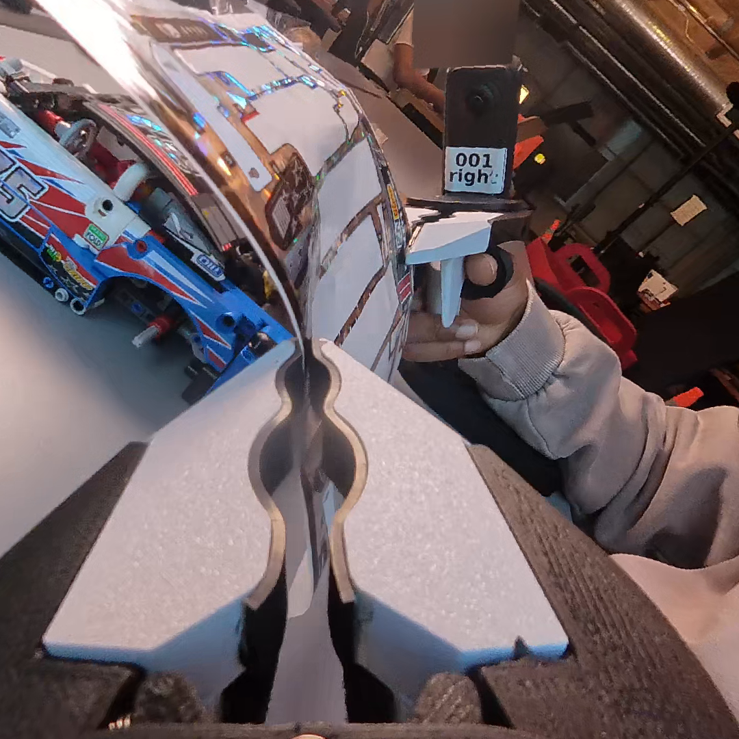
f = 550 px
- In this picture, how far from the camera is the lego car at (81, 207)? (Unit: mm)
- About 227 mm from the camera.
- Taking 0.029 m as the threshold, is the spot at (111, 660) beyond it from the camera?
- yes
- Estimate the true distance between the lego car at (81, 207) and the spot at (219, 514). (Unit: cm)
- Just about 20.2 cm.
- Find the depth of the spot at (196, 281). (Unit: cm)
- About 23.4 cm from the camera.
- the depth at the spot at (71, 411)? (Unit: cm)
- It's about 19.8 cm away.
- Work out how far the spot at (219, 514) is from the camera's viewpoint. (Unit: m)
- About 0.079 m from the camera.
